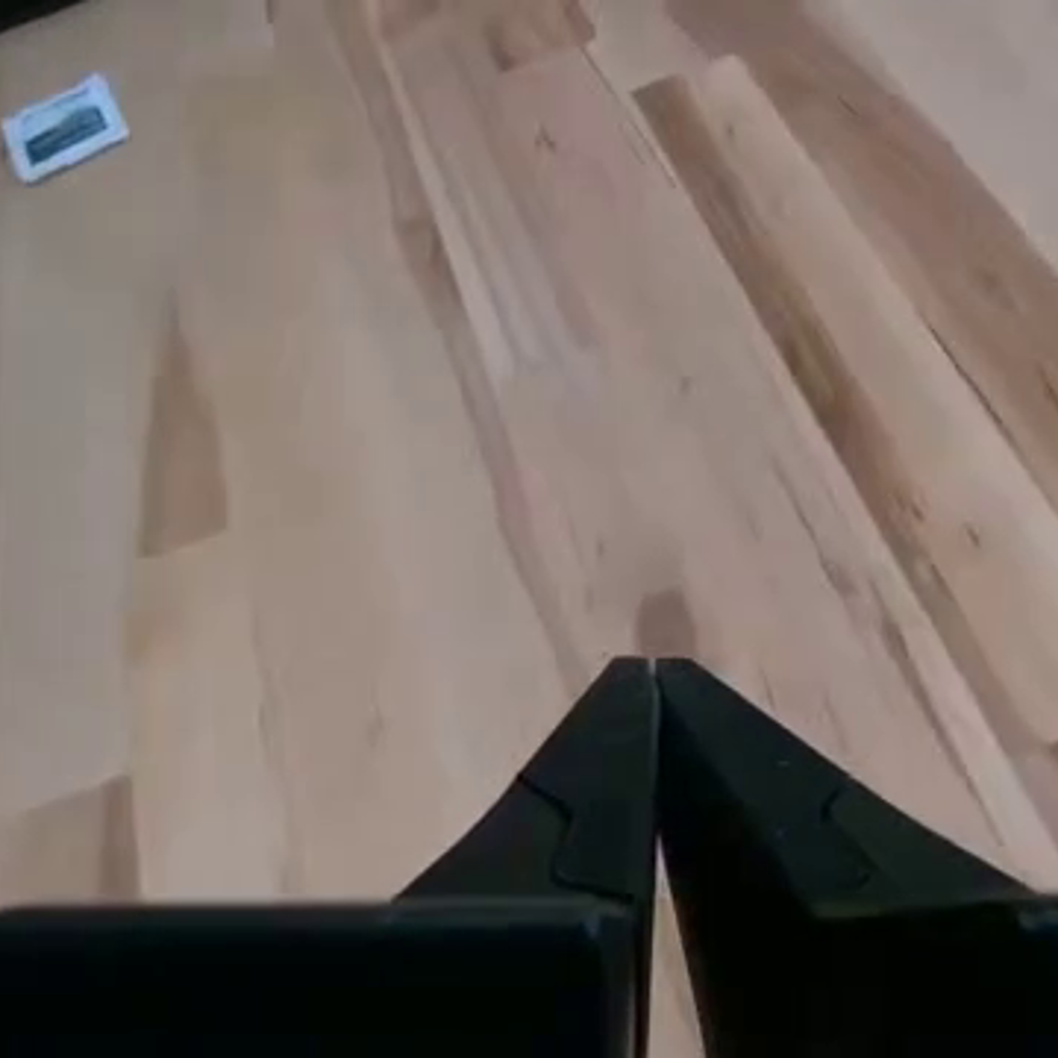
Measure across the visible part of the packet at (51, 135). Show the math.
True size: about 5.4 cm
Edge pixels: (9, 157), (119, 101)
Size in pixels = sqrt((119 - 9)^2 + (157 - 101)^2) = 123 px
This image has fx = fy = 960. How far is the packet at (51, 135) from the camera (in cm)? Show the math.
Distance from the camera = focal length * true size / size in pixels = 960 * 5.4 / 123 = 42.1 cm
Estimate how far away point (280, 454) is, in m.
0.312
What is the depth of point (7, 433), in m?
0.340
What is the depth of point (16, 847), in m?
0.261
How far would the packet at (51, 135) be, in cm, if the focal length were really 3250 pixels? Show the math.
Distance from the camera = focal length * true size / size in pixels = 3250 * 5.4 / 123 = 142.7 cm
